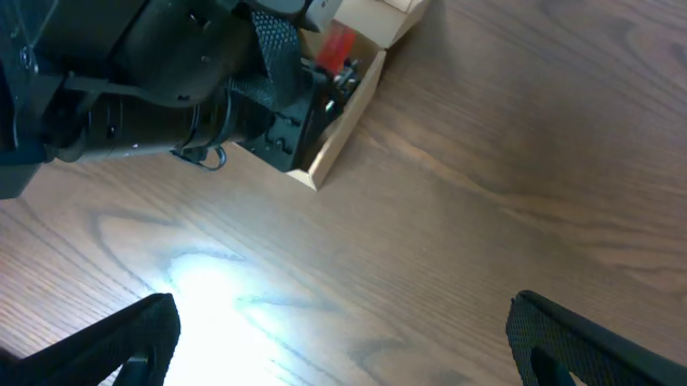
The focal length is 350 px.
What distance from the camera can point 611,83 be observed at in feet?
1.36

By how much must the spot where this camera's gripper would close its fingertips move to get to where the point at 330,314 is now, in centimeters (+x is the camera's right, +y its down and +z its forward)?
(-1.1, 9.9, 28.2)

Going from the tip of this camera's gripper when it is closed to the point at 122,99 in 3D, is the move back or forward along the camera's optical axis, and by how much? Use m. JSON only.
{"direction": "forward", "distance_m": 0.035}

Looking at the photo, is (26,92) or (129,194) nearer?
(26,92)

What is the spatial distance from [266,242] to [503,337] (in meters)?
0.28

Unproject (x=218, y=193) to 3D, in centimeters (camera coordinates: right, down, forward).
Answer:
(-13.7, 0.3, 39.0)

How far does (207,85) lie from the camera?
13.2 cm

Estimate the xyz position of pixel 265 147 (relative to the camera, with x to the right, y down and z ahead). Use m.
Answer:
(-0.047, -0.028, 0.222)

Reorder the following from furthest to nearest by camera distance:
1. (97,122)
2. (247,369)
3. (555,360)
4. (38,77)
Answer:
(247,369) > (97,122) > (38,77) > (555,360)

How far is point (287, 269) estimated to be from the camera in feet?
1.25

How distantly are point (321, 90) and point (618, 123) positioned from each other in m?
0.40

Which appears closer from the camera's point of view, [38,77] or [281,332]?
[38,77]

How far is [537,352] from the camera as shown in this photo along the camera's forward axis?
8.2 centimetres

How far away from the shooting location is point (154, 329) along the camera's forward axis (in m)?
0.09

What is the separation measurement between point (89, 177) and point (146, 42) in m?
0.36

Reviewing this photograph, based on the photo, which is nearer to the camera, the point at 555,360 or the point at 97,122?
the point at 555,360

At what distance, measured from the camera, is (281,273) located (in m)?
0.38

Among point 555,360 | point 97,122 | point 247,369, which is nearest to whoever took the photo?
point 555,360

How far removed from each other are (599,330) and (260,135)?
19.2 cm

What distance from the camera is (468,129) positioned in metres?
0.40

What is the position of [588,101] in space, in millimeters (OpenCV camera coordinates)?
(295, -107, 410)

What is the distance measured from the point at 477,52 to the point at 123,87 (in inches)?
15.93

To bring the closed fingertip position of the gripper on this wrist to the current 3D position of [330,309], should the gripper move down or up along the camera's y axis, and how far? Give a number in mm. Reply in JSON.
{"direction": "down", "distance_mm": 93}

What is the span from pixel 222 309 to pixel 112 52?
322 millimetres

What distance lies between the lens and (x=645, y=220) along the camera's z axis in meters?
0.39

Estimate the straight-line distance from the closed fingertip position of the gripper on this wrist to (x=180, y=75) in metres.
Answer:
0.10

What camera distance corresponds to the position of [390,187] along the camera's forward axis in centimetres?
39.5
